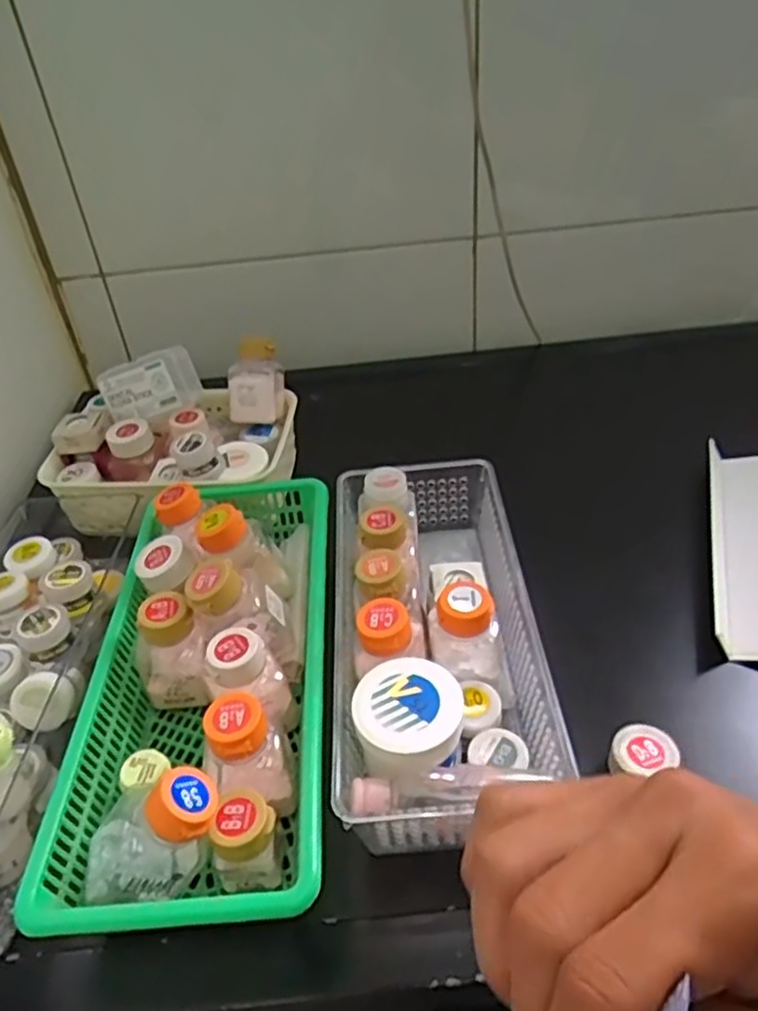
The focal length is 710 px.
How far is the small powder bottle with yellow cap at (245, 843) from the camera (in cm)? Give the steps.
Edge pixels: (245, 792), (245, 892)
Actual size ~ 4.8 cm
Size in the image = 892 - 792 = 100 px
Depth = focal length * actual size / size in the image = 710 * 4.8 / 100 = 34.1 cm
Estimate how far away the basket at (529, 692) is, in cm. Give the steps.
Edge pixels: (419, 465), (454, 850)
Actual size ~ 23.5 cm
Size in the image = sqrt((454 - 419)**2 + (850 - 465)**2) = 387 px
Depth = focal length * actual size / size in the image = 710 * 23.5 / 387 = 43.1 cm
